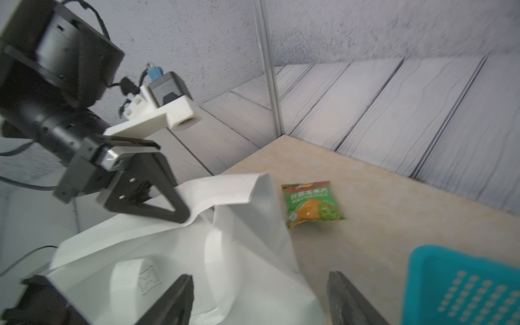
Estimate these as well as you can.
The distance separating the green snack packet near (309,199) from the fingertips is 0.34 m.
